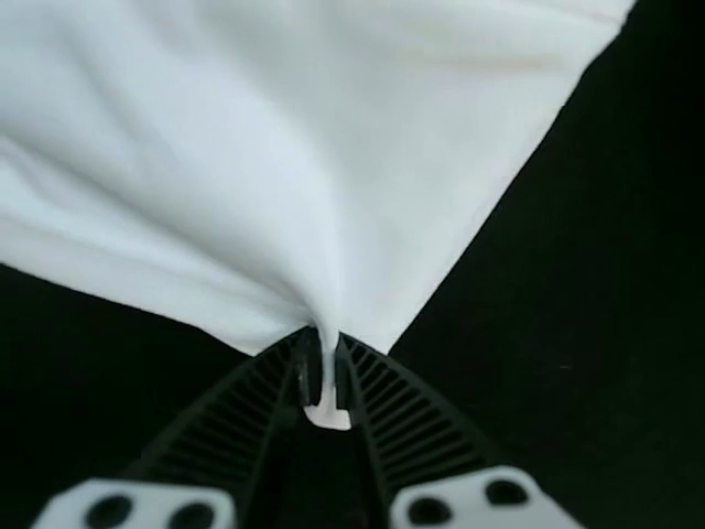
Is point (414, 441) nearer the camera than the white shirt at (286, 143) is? yes
